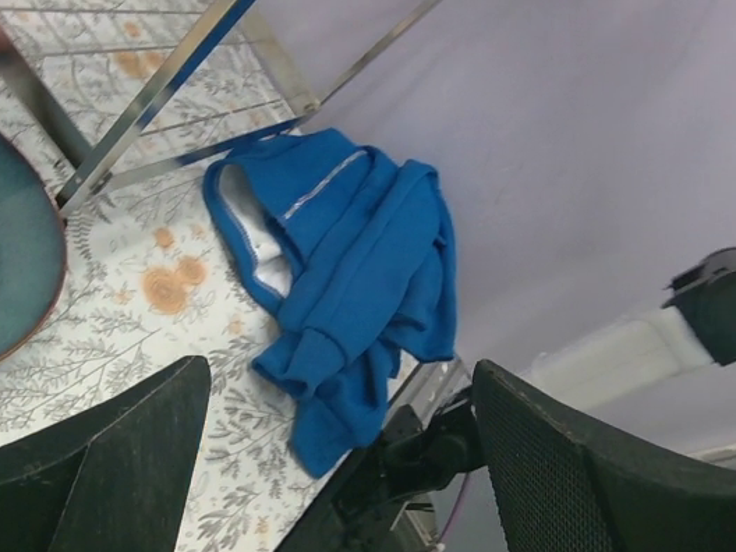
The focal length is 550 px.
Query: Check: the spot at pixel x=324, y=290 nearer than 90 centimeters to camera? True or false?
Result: True.
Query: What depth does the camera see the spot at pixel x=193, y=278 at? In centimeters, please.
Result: About 50.7 centimeters.
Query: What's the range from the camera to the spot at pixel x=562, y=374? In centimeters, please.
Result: About 47.2 centimeters.
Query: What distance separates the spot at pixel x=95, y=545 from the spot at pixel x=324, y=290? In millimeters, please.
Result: About 480 millimeters.
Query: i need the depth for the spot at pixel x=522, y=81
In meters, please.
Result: About 0.694 meters.
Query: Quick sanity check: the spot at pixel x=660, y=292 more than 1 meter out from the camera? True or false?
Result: False.
